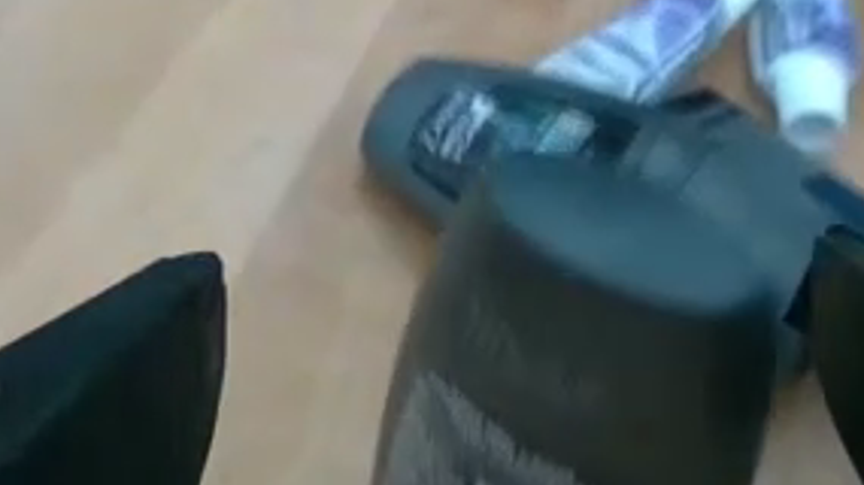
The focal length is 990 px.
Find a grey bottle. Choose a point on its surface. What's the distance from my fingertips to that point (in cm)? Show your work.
Where the fingertips would meet: pixel (511, 273), depth: about 11.0 cm
Grey bottle: pixel (580, 347), depth: about 8.6 cm
Ahead = object depth - fingertip depth = 8.6 - 11.0 = -2.4 cm
Right of the fingertips: about 0.4 cm
Down from the fingertips: about 0.3 cm
Total distance = sqrt(ahead^2 + right^2 + down^2) = sqrt((-2.4)^2 + 0.4^2 + 0.3^2) = 2.5 cm
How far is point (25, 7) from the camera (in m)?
0.279
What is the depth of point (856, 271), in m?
0.095
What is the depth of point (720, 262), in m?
0.090
